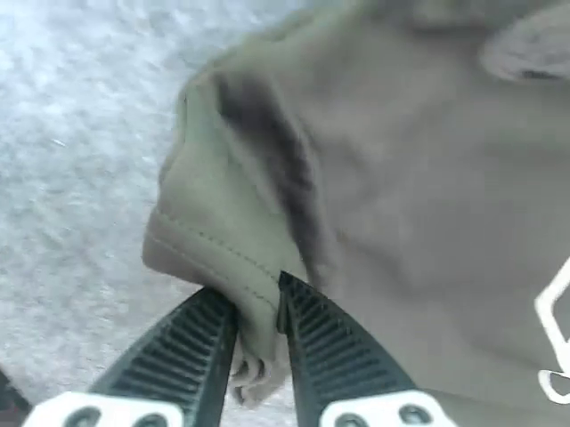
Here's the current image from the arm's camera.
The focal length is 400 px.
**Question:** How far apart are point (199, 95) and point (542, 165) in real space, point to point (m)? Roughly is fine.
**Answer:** 0.12 meters

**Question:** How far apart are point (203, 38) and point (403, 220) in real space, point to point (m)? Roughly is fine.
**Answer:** 0.09 meters

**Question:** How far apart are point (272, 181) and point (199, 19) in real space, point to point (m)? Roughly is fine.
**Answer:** 0.06 meters

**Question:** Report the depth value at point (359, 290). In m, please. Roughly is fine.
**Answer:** 0.17 meters

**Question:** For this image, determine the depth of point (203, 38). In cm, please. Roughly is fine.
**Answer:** 13 centimeters

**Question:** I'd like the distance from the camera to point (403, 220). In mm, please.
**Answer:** 150 millimeters

